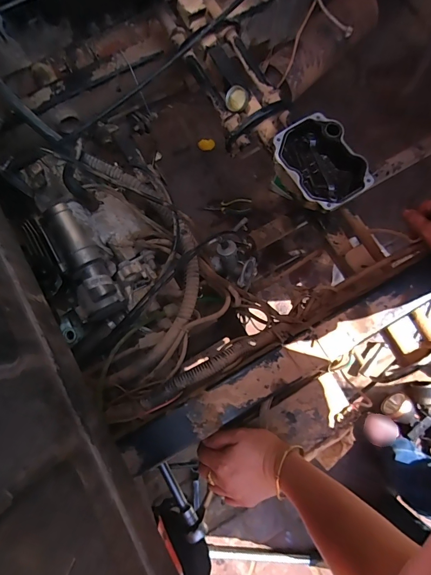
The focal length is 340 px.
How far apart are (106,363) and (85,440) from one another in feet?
1.001

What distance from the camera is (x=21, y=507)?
12.7 centimetres

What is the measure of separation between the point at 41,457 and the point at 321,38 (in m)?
1.081

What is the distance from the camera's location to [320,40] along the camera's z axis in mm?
890

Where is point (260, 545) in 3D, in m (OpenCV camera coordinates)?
(0.116, 0.668, 0.892)

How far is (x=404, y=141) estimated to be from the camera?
115.8cm

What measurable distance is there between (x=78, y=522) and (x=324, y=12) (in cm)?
104.7

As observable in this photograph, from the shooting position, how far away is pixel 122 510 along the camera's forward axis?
208 millimetres

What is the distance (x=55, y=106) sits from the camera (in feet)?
2.268

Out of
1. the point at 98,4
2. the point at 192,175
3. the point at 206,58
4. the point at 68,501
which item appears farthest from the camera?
the point at 192,175

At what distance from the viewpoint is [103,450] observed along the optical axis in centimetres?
22.0

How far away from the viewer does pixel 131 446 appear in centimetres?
40.5

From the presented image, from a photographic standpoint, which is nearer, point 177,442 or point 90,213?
point 177,442

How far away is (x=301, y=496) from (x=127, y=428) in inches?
8.25

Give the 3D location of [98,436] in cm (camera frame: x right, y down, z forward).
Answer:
(-7.6, 9.6, 22.2)

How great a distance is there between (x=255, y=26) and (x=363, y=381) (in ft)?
3.085

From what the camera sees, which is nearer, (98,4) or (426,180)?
(98,4)

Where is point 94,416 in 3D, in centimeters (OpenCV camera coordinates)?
(-8.2, 8.7, 23.2)

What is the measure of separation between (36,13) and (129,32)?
0.749 m

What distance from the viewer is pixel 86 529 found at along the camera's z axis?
158 mm

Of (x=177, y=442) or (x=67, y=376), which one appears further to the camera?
(x=177, y=442)

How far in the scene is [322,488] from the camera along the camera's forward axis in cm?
32.2

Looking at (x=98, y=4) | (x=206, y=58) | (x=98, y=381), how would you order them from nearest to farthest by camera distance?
(x=98, y=381)
(x=98, y=4)
(x=206, y=58)
